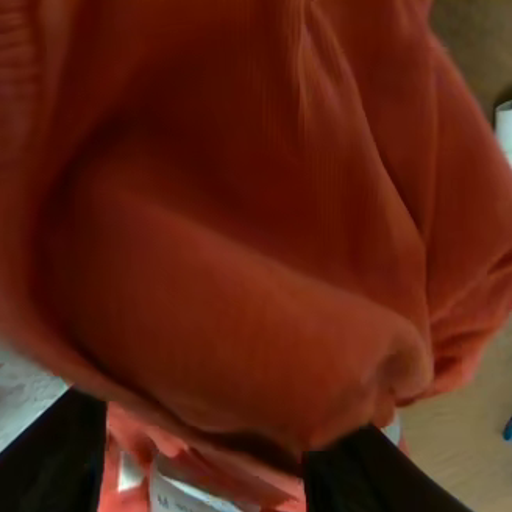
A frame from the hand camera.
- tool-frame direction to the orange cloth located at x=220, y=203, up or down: up
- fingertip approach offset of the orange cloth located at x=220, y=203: 1.0 centimeters
